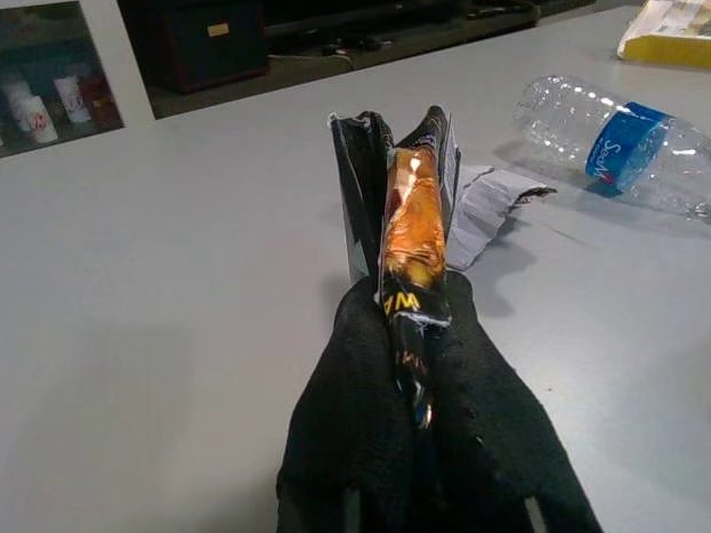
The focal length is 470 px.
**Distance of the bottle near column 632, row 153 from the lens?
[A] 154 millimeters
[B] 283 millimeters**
B

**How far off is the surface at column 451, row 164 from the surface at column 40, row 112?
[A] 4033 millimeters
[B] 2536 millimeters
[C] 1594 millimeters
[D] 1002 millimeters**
D

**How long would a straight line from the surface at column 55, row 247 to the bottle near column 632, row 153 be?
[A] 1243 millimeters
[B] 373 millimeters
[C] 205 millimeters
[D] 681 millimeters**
B

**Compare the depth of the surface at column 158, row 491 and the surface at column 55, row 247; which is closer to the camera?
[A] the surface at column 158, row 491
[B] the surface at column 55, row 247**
A

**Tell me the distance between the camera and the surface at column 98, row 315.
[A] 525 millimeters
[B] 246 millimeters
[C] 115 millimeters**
B

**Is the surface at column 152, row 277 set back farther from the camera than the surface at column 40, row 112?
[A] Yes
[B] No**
B

